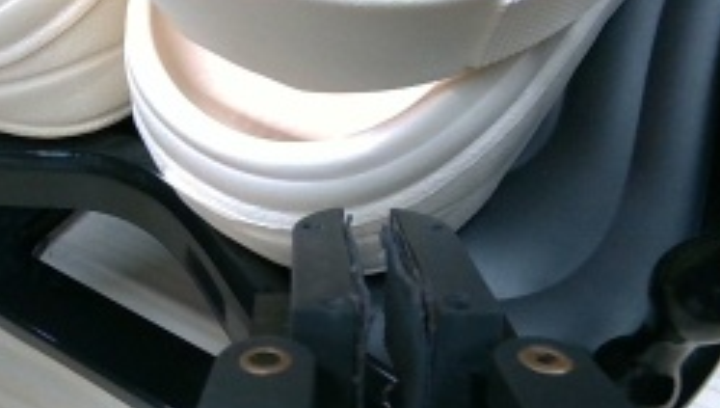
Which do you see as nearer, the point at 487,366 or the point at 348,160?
the point at 487,366

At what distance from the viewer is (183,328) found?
0.841ft

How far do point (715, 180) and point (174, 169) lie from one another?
0.124 meters

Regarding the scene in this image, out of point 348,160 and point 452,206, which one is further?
point 452,206

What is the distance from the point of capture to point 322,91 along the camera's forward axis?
4.01 inches

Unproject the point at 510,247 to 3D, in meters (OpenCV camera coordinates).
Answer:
(0.036, 0.011, 0.154)

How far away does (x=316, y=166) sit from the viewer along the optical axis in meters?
0.113

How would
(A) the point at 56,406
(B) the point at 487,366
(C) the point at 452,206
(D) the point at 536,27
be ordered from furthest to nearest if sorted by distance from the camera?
(A) the point at 56,406 → (C) the point at 452,206 → (D) the point at 536,27 → (B) the point at 487,366

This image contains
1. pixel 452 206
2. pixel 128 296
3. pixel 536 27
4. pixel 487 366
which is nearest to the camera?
pixel 487 366

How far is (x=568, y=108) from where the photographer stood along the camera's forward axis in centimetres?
16.8

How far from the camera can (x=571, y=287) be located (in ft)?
0.481

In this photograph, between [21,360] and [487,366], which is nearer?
[487,366]

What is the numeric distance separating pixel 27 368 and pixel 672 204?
0.227 meters

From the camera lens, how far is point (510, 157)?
0.137 m

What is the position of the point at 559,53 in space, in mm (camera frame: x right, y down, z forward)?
(38, -29, 126)

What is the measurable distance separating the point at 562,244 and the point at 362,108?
0.065 metres

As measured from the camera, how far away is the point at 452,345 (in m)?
0.077

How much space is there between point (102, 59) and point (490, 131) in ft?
0.296

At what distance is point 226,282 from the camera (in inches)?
5.62

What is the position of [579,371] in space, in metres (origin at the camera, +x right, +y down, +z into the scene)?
(0.024, 0.018, 0.070)

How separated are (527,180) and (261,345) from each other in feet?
0.348

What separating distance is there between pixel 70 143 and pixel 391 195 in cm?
10.3

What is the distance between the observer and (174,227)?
0.157m
